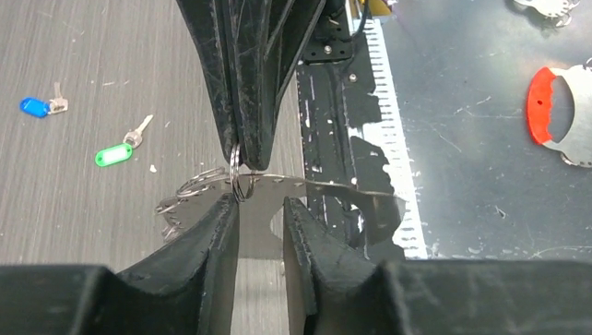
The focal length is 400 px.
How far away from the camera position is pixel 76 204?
474 mm

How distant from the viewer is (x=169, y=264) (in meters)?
0.080

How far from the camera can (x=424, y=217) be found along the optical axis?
1.559ft

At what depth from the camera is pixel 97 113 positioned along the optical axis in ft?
1.715

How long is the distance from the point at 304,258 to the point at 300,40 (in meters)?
0.094

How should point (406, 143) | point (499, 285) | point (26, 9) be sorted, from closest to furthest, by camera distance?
point (499, 285) → point (406, 143) → point (26, 9)

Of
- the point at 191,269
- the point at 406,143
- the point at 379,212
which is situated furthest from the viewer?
the point at 406,143

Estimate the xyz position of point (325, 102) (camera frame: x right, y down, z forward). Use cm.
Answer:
(3.8, -8.6, 53.2)

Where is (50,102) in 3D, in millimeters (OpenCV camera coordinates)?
(-344, -90, 527)

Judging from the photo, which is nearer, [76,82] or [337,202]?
[337,202]

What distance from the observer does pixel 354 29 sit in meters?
0.580

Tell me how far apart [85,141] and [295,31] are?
0.453 meters

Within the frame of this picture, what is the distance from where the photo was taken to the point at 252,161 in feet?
0.436

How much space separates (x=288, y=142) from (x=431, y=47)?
0.815 ft

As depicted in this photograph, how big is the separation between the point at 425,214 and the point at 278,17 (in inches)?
15.55

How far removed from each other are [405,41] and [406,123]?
13.3cm

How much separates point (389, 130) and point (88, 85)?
0.419 metres

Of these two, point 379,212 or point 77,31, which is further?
point 77,31

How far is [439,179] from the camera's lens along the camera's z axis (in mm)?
493

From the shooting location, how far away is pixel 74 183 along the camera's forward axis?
1.590 ft

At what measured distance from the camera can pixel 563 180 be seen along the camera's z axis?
0.494 meters

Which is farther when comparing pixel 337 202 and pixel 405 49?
pixel 405 49

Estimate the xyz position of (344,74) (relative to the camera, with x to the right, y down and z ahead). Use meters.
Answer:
(0.065, -0.128, 0.548)
